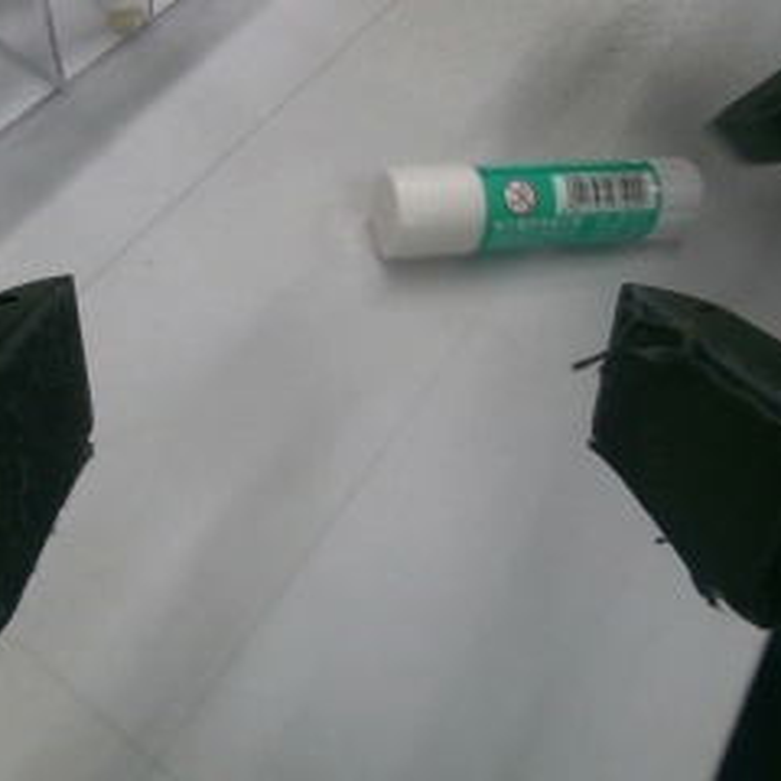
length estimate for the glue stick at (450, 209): 4 inches
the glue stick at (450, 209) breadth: 1 inch
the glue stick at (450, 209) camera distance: 8 inches
